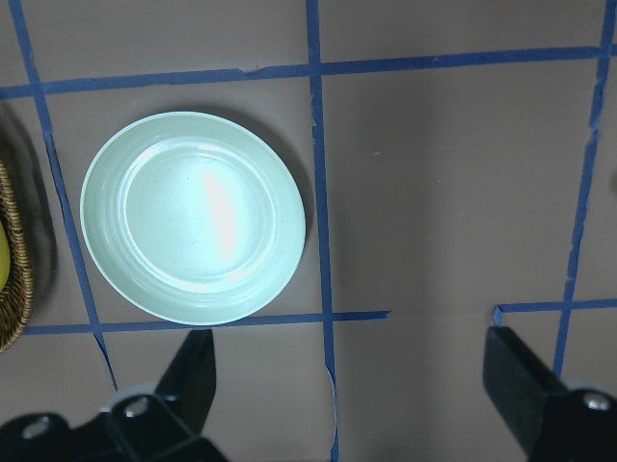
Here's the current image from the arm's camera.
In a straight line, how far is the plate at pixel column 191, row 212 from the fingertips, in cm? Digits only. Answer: 28.7
